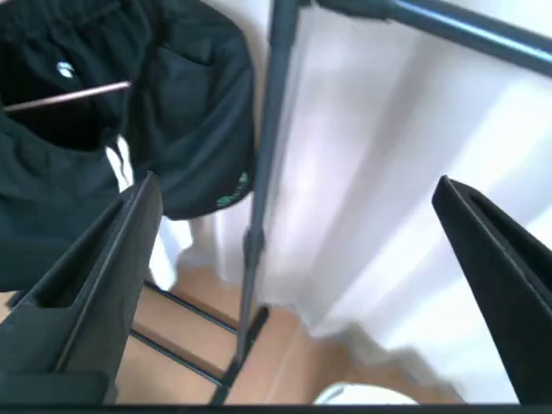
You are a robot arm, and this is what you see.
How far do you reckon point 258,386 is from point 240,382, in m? 0.056
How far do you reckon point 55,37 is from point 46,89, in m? 0.075
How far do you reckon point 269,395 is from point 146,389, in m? 0.379
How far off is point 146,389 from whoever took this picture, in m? 1.117
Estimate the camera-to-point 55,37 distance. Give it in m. 0.517
